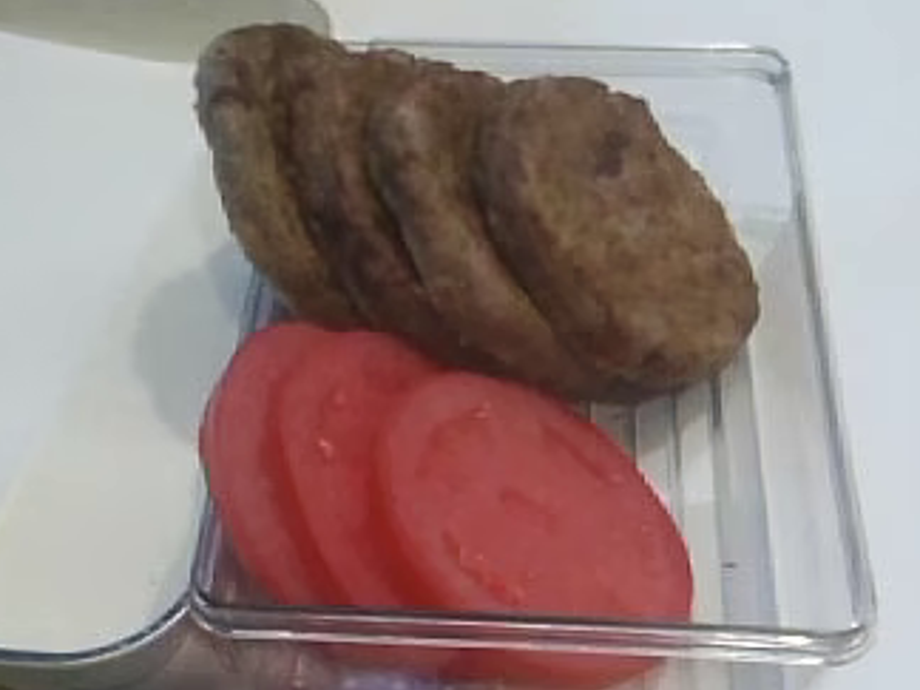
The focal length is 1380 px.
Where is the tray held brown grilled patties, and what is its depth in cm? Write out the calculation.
Location: (464, 205)
Edges: (416, 79), (538, 388)
Span in pixels = √((538 - 416)² + (388 - 79)²) = 332 px
Physical span ≈ 7.9 cm
Depth = focal length · physical span / span in pixels = 1380 · 7.9 / 332 = 32.8 cm
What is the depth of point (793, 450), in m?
0.352
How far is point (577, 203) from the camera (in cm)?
33.5
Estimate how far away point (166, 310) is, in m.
0.382
